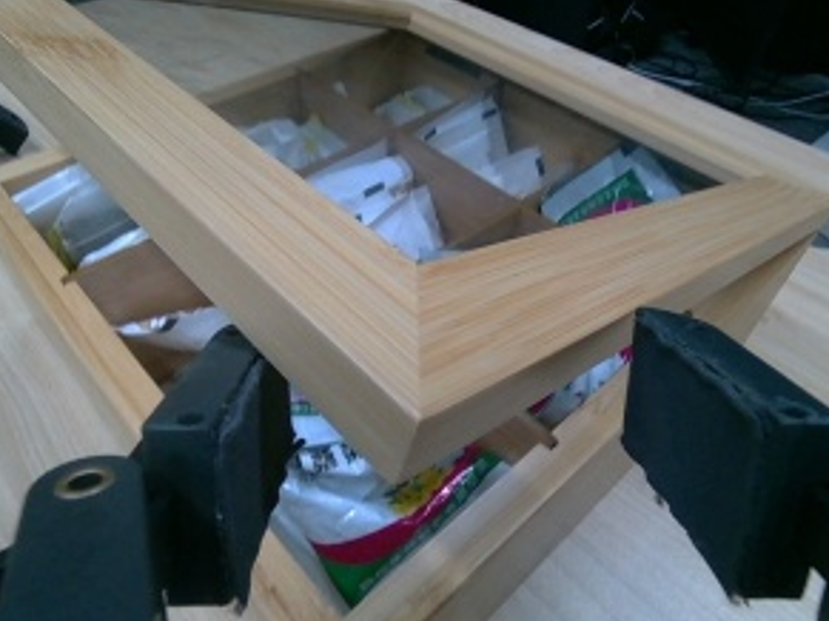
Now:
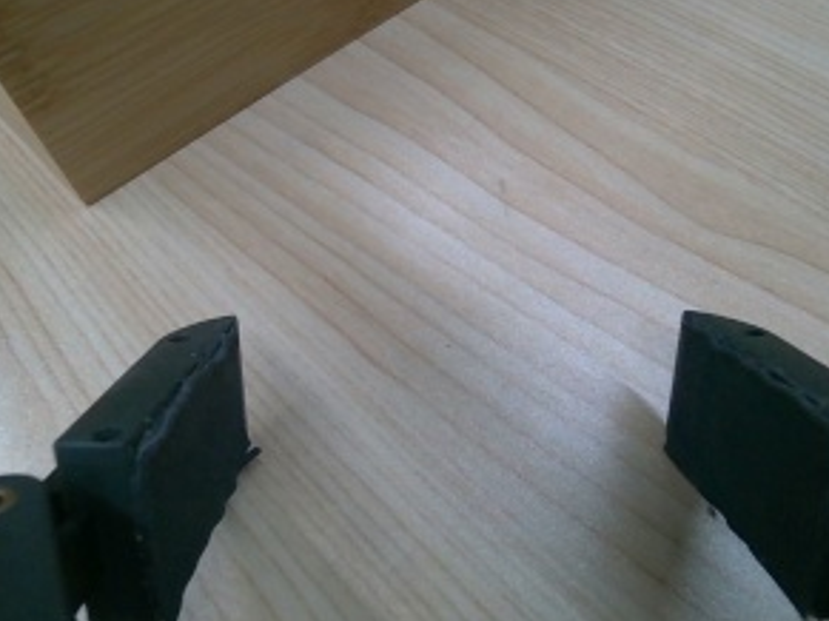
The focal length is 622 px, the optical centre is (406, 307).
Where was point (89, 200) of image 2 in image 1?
out of view
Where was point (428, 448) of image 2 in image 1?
out of view
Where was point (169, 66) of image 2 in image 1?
out of view
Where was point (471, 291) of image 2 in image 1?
out of view
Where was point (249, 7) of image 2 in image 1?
[473, 620]
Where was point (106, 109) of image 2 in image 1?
out of view
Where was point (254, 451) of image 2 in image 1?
on the gripper
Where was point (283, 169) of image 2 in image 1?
out of view
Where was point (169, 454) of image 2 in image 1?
on the gripper
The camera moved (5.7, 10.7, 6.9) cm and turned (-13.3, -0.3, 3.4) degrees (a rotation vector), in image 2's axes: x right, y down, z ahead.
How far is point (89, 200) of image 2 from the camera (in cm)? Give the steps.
Match in image 1: out of view, so can't triangulate
Depth ≈ 12.7 cm
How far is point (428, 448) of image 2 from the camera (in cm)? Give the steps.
Match in image 1: out of view, so can't triangulate
Depth ≈ 10.2 cm
